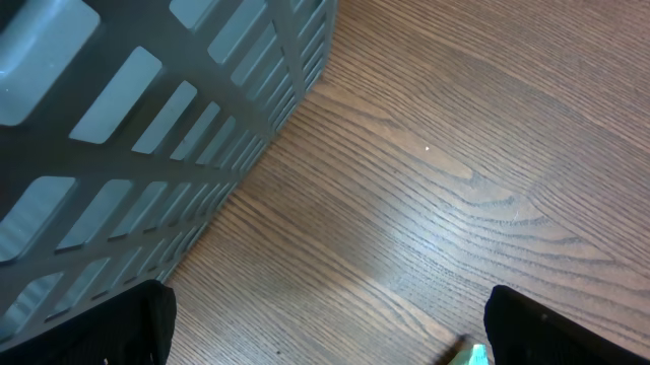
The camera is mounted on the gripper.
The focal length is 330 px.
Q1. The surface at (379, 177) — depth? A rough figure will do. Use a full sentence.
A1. The estimated depth of the surface at (379, 177) from the camera is 0.28 metres.

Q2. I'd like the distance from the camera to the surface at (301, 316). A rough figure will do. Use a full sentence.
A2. The camera sees the surface at (301, 316) at a depth of 0.28 metres.

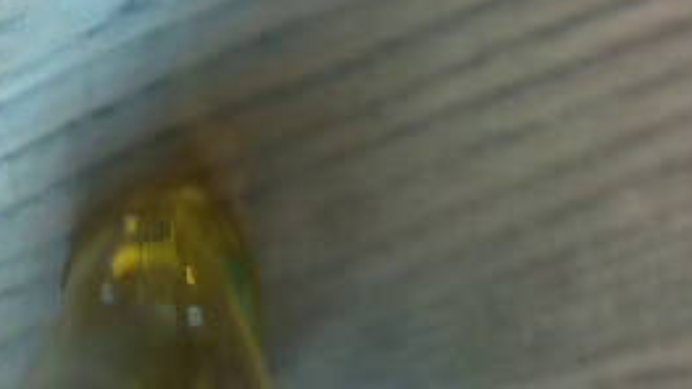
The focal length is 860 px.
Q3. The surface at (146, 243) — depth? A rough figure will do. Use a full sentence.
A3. The estimated depth of the surface at (146, 243) from the camera is 0.18 metres.

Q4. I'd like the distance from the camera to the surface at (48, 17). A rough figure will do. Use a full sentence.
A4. The camera sees the surface at (48, 17) at a depth of 0.18 metres.

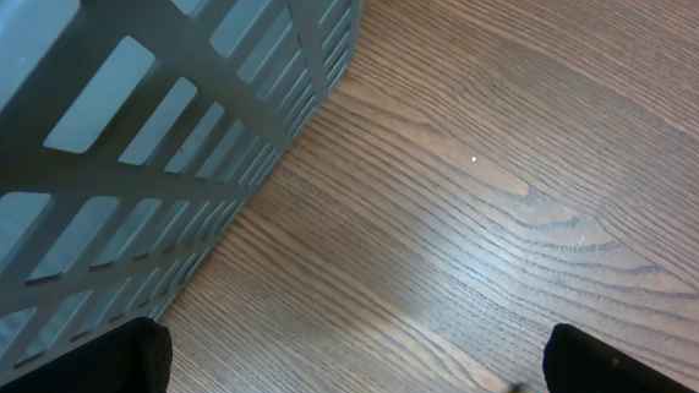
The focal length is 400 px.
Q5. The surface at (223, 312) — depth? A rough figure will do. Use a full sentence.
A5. The estimated depth of the surface at (223, 312) from the camera is 0.29 metres.

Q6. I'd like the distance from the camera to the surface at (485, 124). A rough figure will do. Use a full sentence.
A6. The camera sees the surface at (485, 124) at a depth of 0.28 metres.

